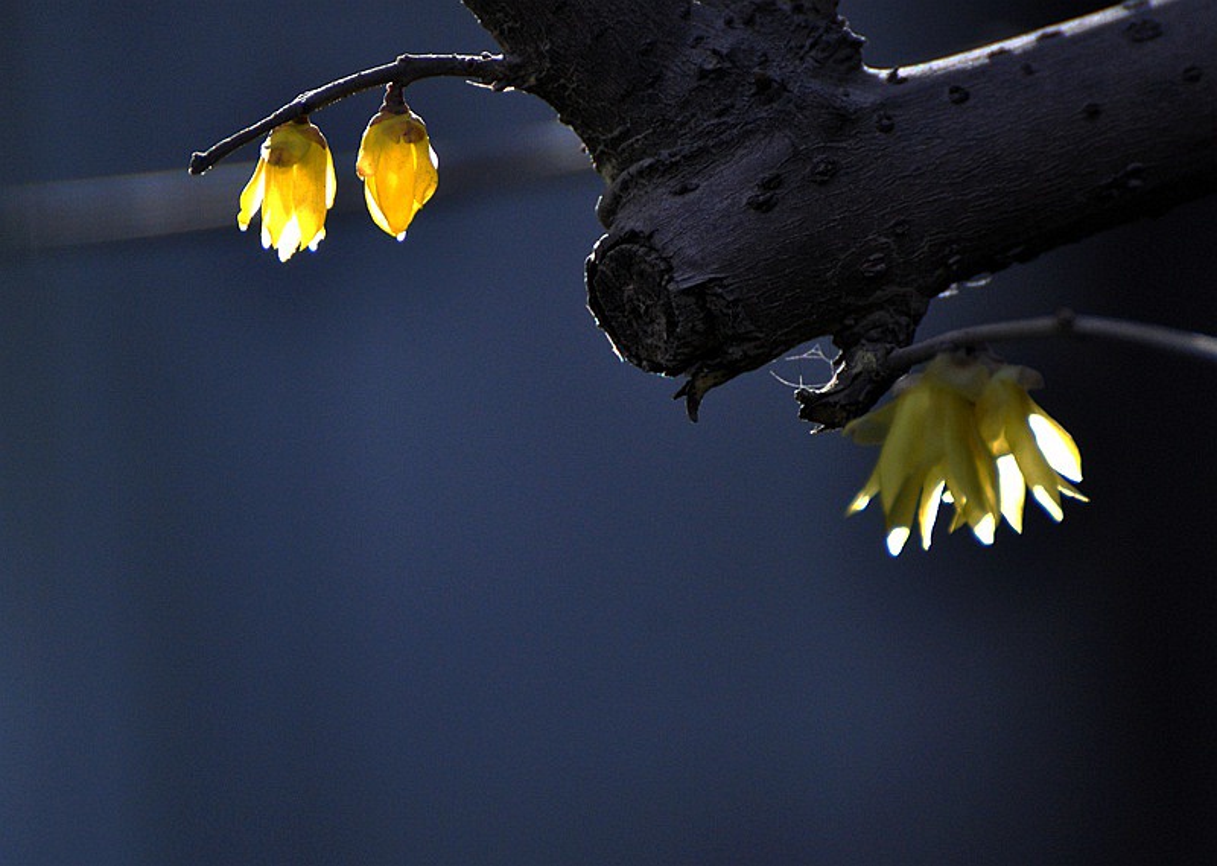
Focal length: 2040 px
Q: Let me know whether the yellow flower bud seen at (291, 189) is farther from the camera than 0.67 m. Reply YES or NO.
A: NO
